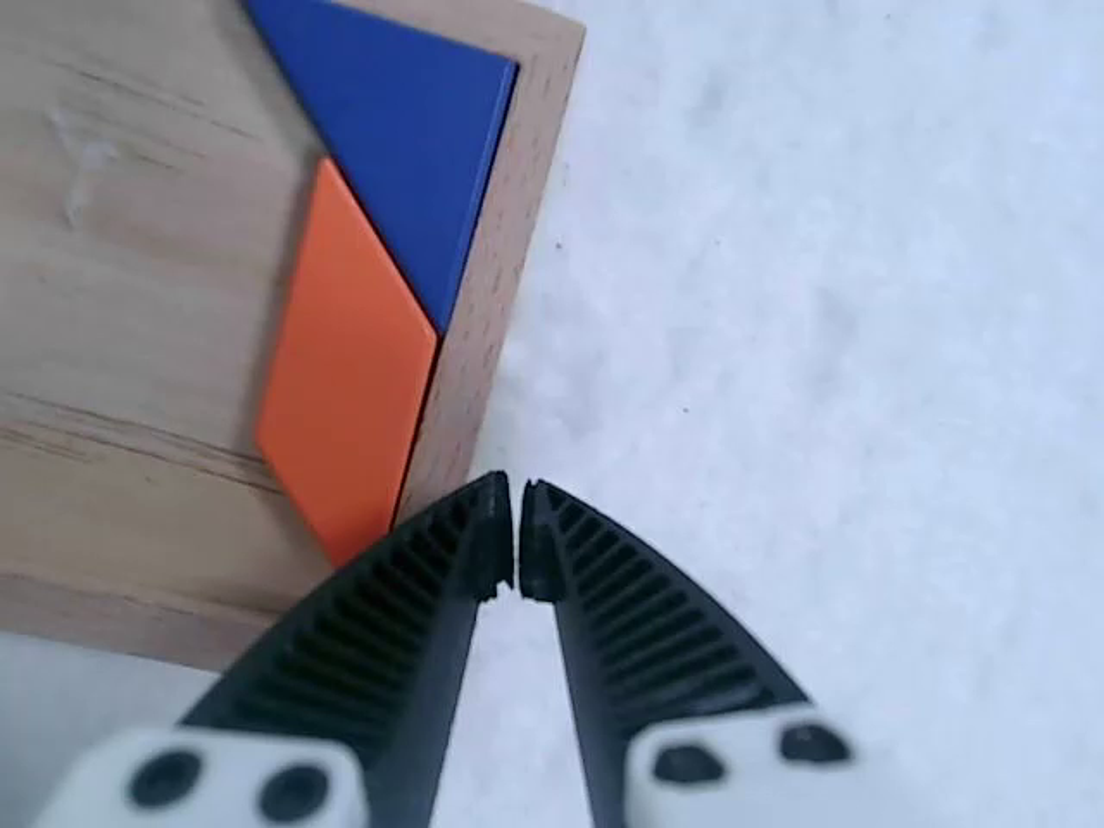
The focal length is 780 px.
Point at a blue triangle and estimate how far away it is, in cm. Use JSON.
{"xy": [404, 102], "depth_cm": 13.3}
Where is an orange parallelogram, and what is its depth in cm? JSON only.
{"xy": [357, 340], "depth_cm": 13.4}
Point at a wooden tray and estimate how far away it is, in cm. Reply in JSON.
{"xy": [150, 539], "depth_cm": 13.5}
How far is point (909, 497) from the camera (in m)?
0.148
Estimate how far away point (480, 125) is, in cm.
13.4
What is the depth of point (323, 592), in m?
0.103
